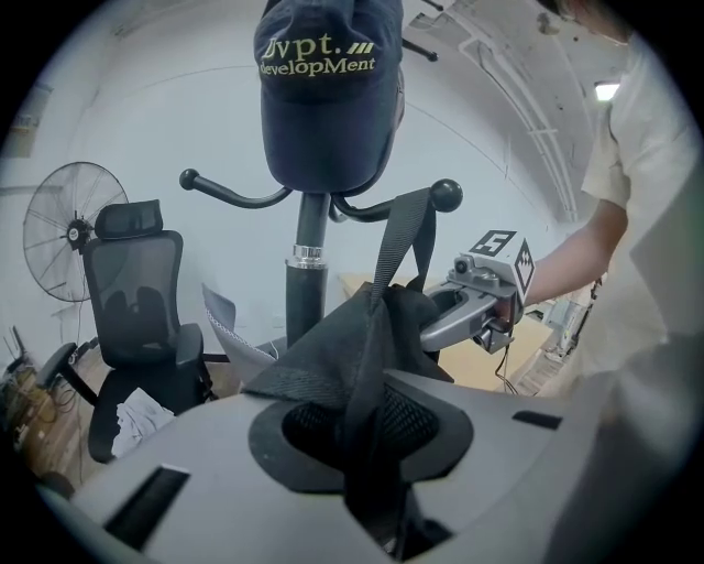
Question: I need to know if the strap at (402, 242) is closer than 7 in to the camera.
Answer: yep

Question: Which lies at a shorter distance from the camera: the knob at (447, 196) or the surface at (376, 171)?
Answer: That would be the knob at (447, 196).

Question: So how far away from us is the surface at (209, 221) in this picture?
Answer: 776 mm.

